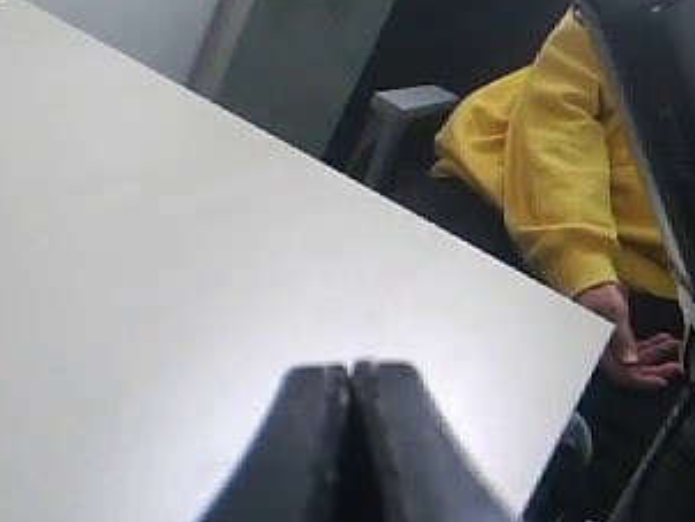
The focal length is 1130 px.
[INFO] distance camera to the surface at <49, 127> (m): 0.835
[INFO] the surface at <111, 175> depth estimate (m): 0.800
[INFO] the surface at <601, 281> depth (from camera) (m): 1.087
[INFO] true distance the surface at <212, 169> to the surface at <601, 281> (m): 0.410
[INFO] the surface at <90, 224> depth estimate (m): 0.722
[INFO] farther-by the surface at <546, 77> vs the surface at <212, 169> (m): 0.363
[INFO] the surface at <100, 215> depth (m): 0.737
